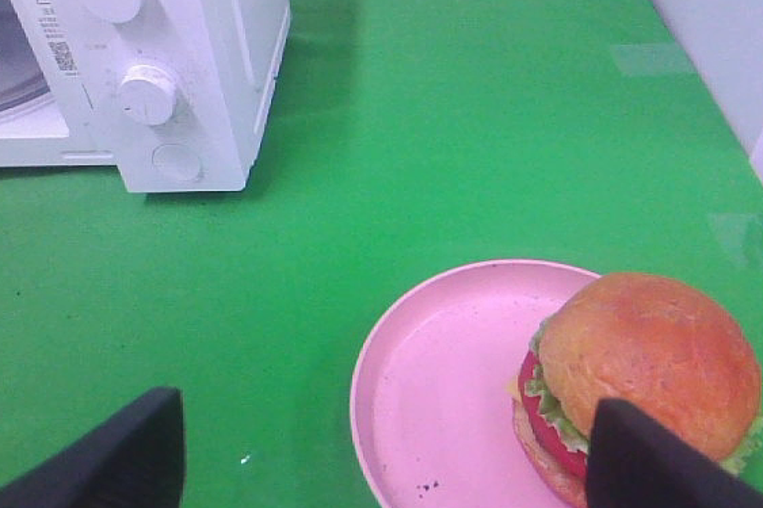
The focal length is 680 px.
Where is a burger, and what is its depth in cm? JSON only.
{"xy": [643, 355], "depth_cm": 31.5}
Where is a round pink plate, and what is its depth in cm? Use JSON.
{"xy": [447, 396], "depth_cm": 40.8}
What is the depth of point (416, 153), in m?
0.570
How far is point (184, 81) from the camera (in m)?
0.454
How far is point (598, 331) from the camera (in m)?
0.325
